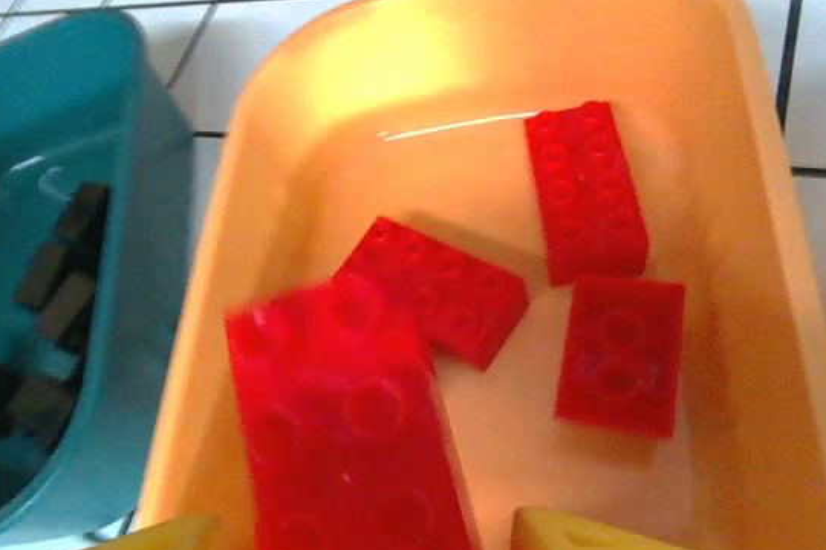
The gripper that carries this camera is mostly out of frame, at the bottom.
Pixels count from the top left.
Project the fingertip-to-orange tub seen at (765, 346) vector onto the approach axis: how long is it? I need it in cm.

5.7 cm

The gripper must shift which way to line up with the orange tub seen at (765, 346), left or right?

right

